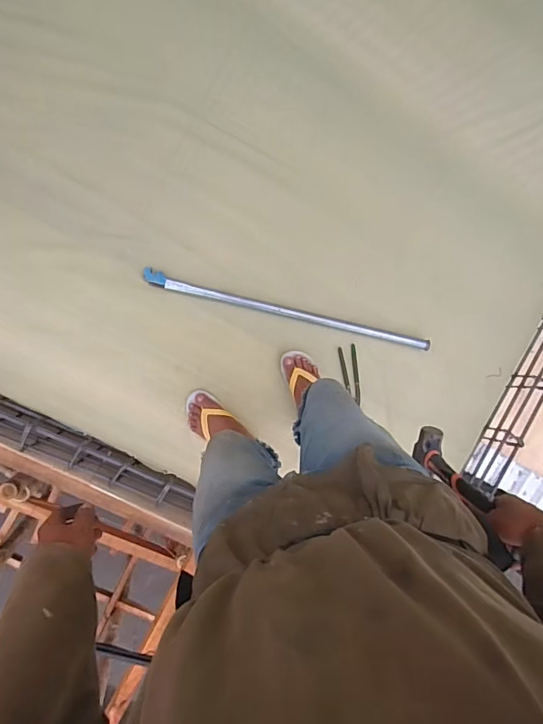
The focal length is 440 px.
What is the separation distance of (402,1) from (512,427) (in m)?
1.334

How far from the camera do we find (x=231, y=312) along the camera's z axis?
4.246 ft

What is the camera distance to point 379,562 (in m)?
0.308

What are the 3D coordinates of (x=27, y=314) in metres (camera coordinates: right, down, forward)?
(-0.727, -0.143, 1.323)

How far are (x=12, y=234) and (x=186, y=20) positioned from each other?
779 mm

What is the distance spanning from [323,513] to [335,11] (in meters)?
1.434

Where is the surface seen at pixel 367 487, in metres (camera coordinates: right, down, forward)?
(0.103, 0.135, 0.475)

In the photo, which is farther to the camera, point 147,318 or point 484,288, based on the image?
point 484,288

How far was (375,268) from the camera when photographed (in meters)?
1.572

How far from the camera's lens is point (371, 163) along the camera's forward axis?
1.466 metres

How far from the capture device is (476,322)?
1.546 metres

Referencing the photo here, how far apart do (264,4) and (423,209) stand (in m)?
0.773

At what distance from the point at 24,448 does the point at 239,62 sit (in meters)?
1.270

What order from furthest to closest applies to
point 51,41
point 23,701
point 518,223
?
point 518,223
point 51,41
point 23,701

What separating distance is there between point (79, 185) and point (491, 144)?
128.3 cm

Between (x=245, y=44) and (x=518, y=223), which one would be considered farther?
(x=518, y=223)

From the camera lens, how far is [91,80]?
124.0 cm

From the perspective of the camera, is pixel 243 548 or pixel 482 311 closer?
pixel 243 548

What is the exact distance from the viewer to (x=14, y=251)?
127.8 cm

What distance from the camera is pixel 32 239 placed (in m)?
1.288

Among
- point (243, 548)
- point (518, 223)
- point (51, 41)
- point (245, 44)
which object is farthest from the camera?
point (518, 223)

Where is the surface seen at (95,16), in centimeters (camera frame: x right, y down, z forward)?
(-47.1, -92.4, 119.0)

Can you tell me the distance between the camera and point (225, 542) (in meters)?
0.481
